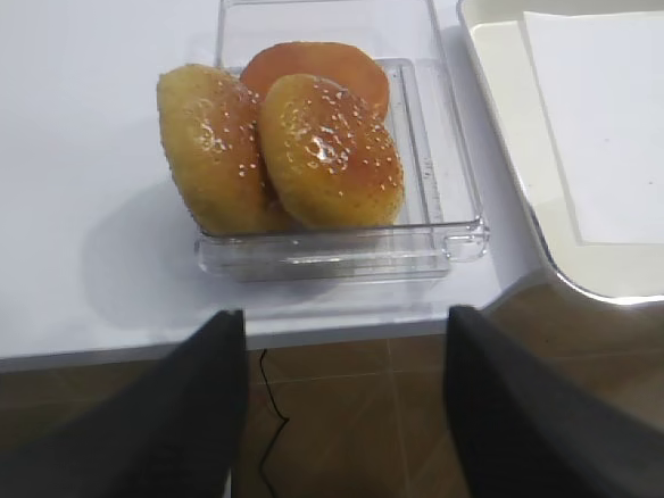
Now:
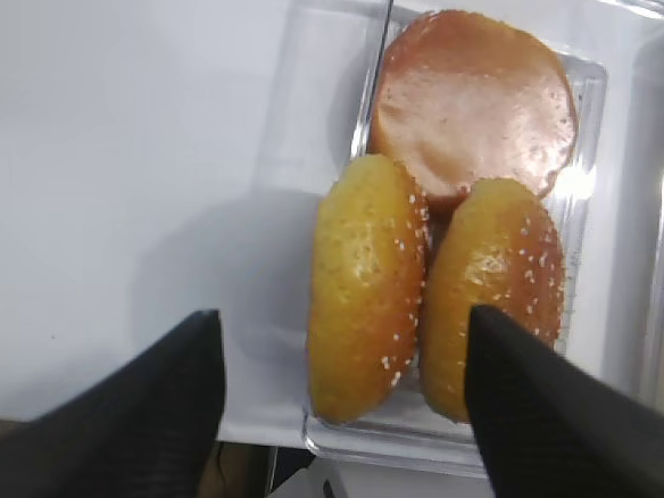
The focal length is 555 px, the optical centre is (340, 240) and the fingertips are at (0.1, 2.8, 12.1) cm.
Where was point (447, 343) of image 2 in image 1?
[280, 158]
